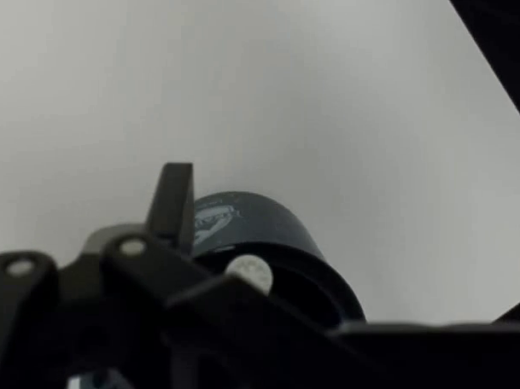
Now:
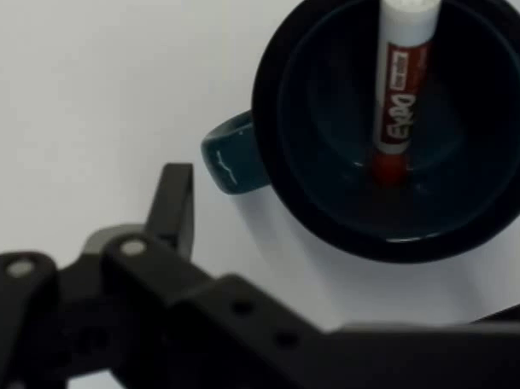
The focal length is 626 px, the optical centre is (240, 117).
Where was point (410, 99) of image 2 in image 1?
hidden
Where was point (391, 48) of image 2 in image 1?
hidden
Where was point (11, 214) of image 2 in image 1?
out of view
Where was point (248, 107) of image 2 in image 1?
hidden
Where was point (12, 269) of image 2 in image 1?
on the gripper
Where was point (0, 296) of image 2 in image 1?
on the gripper
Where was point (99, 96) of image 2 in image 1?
out of view
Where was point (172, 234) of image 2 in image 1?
on the gripper
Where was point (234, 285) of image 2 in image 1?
on the gripper
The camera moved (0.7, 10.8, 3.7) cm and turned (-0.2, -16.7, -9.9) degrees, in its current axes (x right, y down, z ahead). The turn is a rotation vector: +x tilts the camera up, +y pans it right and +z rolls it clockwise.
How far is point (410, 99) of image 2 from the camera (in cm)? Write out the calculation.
Match in image 1: hidden, so can't triangulate
Depth: about 22.9 cm
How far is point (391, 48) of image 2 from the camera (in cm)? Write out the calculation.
Match in image 1: hidden, so can't triangulate
Depth: about 20.7 cm
